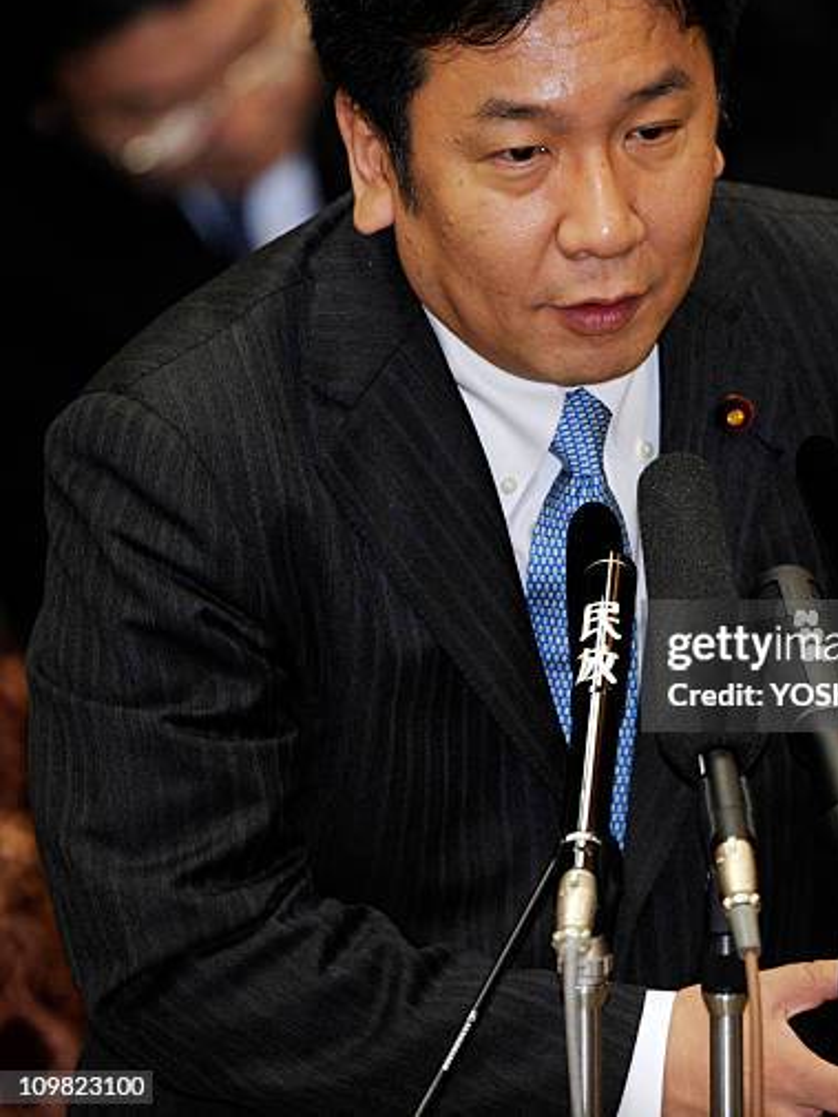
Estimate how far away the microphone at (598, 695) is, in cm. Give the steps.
Edge pixels: (600, 504), (598, 934)
True span across the view ≈ 18.0 cm
Span in the image = √((600 − 598)² + (934 − 504)²) = 430 px
Focal length ≈ 9770 px
Depth = focal length × true span / span in the image = 9770 × 18.0 / 430 = 409.0 cm
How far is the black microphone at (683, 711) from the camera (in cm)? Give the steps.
Edge pixels: (696, 455), (737, 957)
True span across the view ≈ 21.4 cm
Span in the image = √((737 − 696)² + (957 − 455)²) = 504 px
Depth = focal length × true span / span in the image = 9770 × 21.4 / 504 = 414.8 cm
